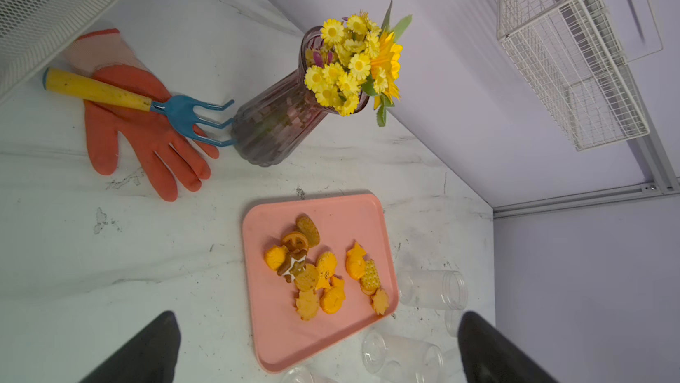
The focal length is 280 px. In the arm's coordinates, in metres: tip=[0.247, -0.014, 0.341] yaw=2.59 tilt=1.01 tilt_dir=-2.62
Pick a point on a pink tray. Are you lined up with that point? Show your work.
Pink tray: at (289, 339)
Where the gripper would land if it went straight down: (162, 297)
Error right in the picture: about 0.180 m
Error up in the picture: about -0.058 m
Picture right, in the arm's axes = (cos(yaw), sin(yaw)) = (cos(2.59), sin(2.59)) = (-0.852, 0.524)
Picture up, in the arm's axes = (-sin(yaw), cos(yaw)) = (-0.524, -0.852)
Move = error right * picture right + error up * picture up = 0.180 * (-0.852, 0.524) + (-0.058) * (-0.524, -0.852) = (-0.123, 0.144) m
Goal = tip + move = (0.247, -0.014) + (-0.123, 0.144) = (0.124, 0.130) m
Length of the move = sqrt((-0.123)^2 + 0.144^2) = 0.189 m
Lined up (within 0.02 m)? 0.189 >= 0.02, so no
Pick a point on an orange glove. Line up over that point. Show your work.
Orange glove: at (99, 55)
Where the gripper would land if it went straight down: (162, 297)
Error right in the picture: about -0.122 m
Error up in the picture: about 0.264 m
Picture right, in the arm's axes = (cos(yaw), sin(yaw)) = (cos(2.59), sin(2.59)) = (-0.852, 0.524)
Picture up, in the arm's axes = (-sin(yaw), cos(yaw)) = (-0.524, -0.852)
Move = error right * picture right + error up * picture up = -0.122 * (-0.852, 0.524) + 0.264 * (-0.524, -0.852) = (-0.034, -0.289) m
Goal = tip + move = (0.247, -0.014) + (-0.034, -0.289) = (0.213, -0.303) m
Length of the move = sqrt((-0.034)^2 + (-0.289)^2) = 0.291 m
Lined up to begin with (within 0.02 m)? 0.291 >= 0.02, so no
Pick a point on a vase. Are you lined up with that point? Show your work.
Vase: at (278, 117)
Where the gripper would land if it went straight down: (162, 297)
Error right in the picture: about 0.076 m
Error up in the picture: about 0.199 m
Picture right, in the arm's axes = (cos(yaw), sin(yaw)) = (cos(2.59), sin(2.59)) = (-0.852, 0.524)
Picture up, in the arm's axes = (-sin(yaw), cos(yaw)) = (-0.524, -0.852)
Move = error right * picture right + error up * picture up = 0.076 * (-0.852, 0.524) + 0.199 * (-0.524, -0.852) = (-0.169, -0.130) m
Goal = tip + move = (0.247, -0.014) + (-0.169, -0.130) = (0.078, -0.144) m
Length of the move = sqrt((-0.169)^2 + (-0.130)^2) = 0.213 m
Lined up (within 0.02 m)? 0.213 >= 0.02, so no
